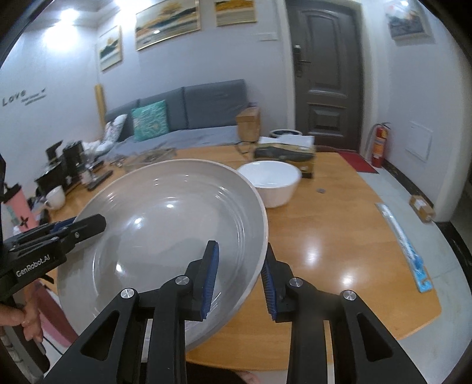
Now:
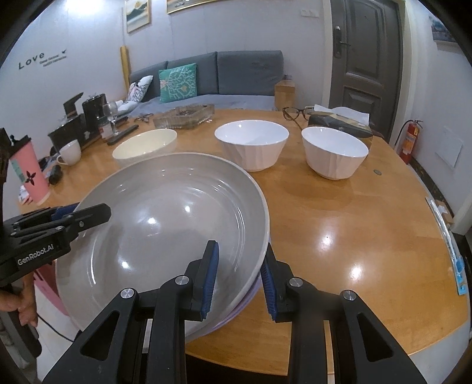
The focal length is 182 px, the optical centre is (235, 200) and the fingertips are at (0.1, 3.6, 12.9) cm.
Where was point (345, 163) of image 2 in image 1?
[273, 194]
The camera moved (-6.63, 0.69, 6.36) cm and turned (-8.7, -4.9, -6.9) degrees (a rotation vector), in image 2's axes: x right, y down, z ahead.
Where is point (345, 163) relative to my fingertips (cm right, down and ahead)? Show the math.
In image 1: (273, 194)
Lens distortion: too large to triangulate
Depth by eye ≈ 22.0 cm
Right of the camera ≈ 15.6 cm
Down from the camera ≈ -5.3 cm
Offset = (right, down, depth) - fingertips = (15.6, -5.3, 22.0) - (0.1, 3.6, 12.9) = (15.5, -8.9, 9.1) cm
Would the fingertips close on that exact spot? no
